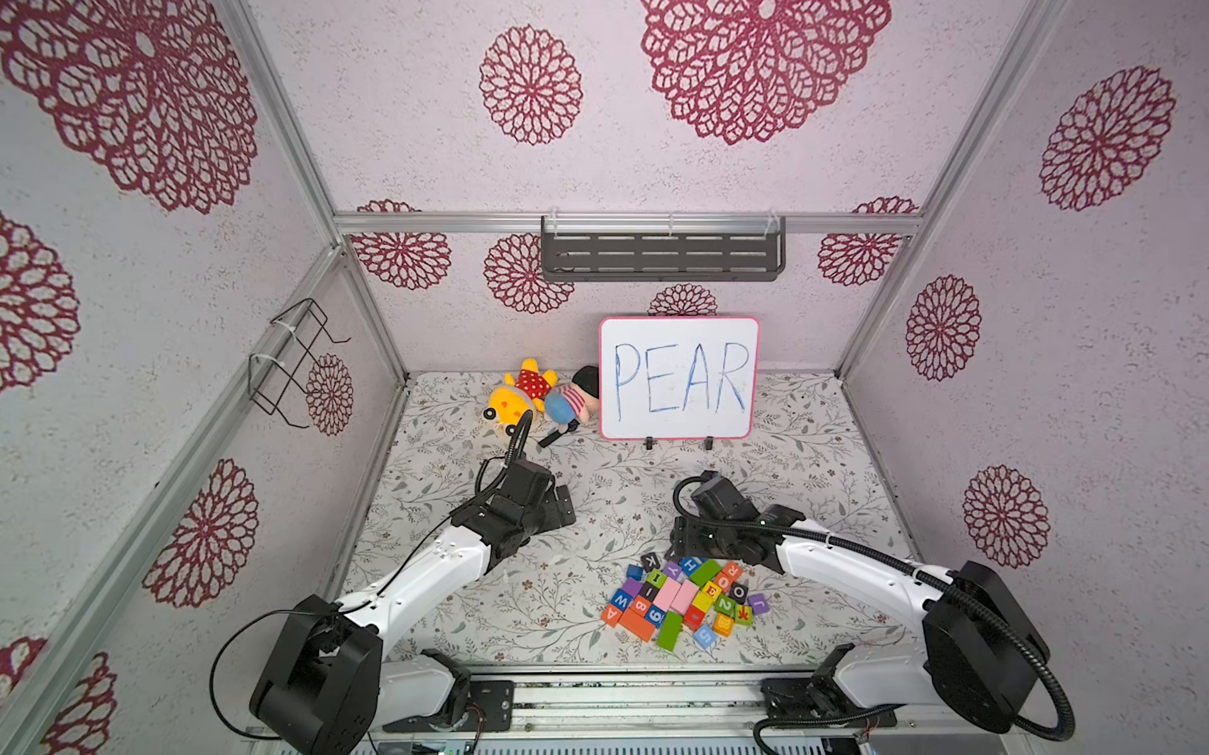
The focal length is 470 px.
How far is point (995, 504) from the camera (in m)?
0.813
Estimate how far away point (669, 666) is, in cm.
81.2
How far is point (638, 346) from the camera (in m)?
1.015
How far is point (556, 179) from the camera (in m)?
0.896
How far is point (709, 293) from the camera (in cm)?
110.8
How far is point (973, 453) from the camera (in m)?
0.859
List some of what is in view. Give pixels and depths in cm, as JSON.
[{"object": "yellow E block", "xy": [704, 599], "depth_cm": 84.7}, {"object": "orange A block", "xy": [611, 615], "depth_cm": 83.5}, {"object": "pink framed whiteboard", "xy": [660, 377], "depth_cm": 103.4}, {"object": "pink striped plush doll", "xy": [578, 399], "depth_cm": 108.8}, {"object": "purple block right end", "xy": [759, 603], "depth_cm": 85.1}, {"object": "orange R block", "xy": [732, 572], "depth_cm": 88.7}]
